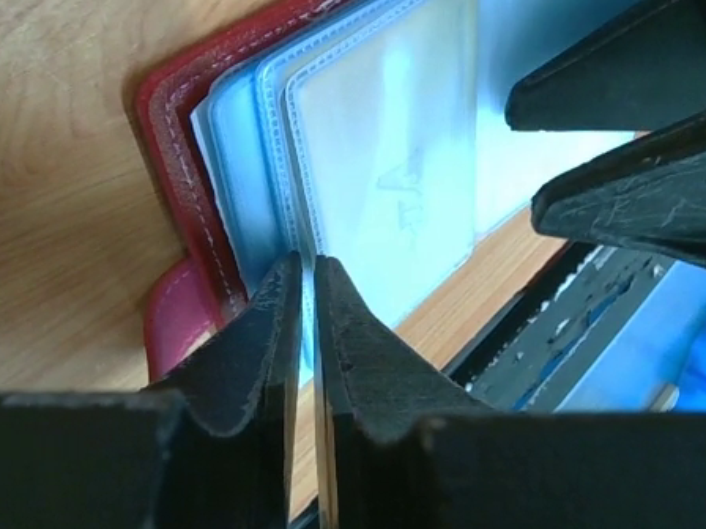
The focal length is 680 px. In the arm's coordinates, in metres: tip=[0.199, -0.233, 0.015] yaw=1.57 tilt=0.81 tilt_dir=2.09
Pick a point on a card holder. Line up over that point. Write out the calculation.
Card holder: pixel (166, 142)
Spot straight below the gripper: (276, 248)
Offset right in the picture ≈ -0.028 m
Offset up in the picture ≈ 0.038 m
Picture right, in the arm's axes = (cos(yaw), sin(yaw)) = (cos(1.57), sin(1.57)) = (0.001, 1.000)
Picture up, in the arm's axes = (-sin(yaw), cos(yaw)) = (-1.000, 0.001)
Move = offset right * picture right + offset up * picture up = -0.028 * (0.001, 1.000) + 0.038 * (-1.000, 0.001) = (-0.038, -0.028) m
New position = tip + move = (0.199, -0.233) + (-0.038, -0.028) = (0.161, -0.261) m
Distance to move = sqrt((-0.038)^2 + (-0.028)^2) = 0.047 m
Already lined up (within 0.02 m)? 0.047 >= 0.02, so no
